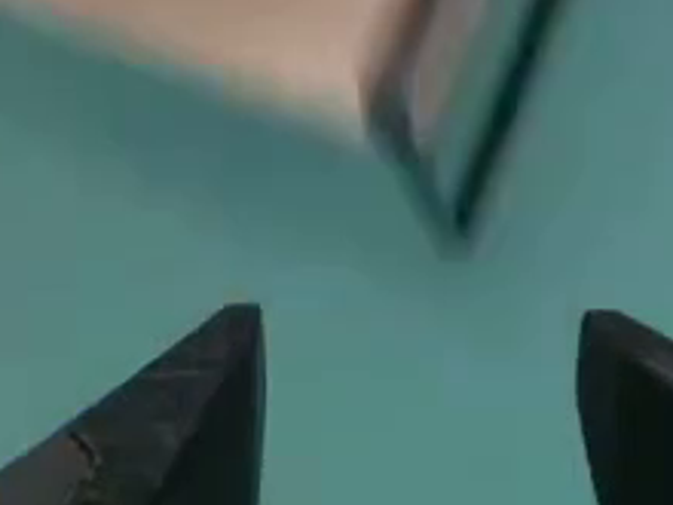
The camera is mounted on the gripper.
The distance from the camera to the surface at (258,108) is 40cm.
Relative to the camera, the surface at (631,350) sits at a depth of 9cm.
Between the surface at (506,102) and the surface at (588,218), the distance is 6cm.
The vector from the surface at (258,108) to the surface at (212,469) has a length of 33cm.
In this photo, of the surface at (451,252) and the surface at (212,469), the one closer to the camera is the surface at (212,469).
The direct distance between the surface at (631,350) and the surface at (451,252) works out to 29cm.
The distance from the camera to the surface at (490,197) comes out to 38cm.
